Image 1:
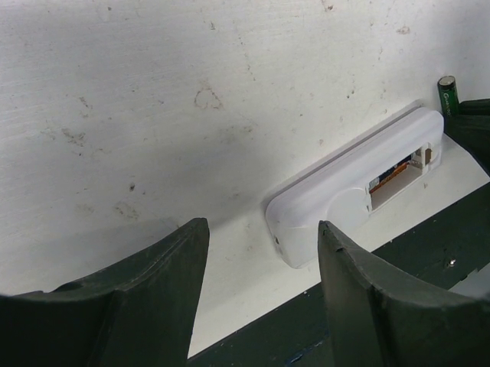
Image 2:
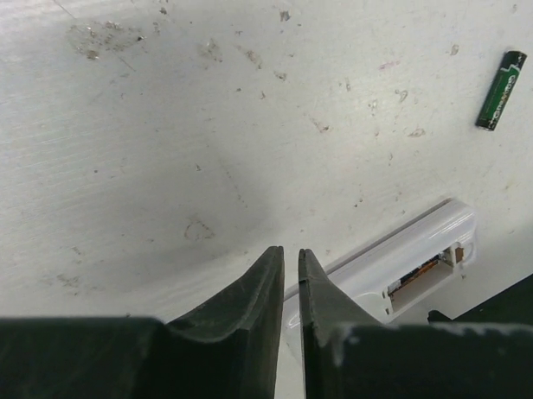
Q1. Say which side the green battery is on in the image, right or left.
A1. right

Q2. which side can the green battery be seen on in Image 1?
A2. right

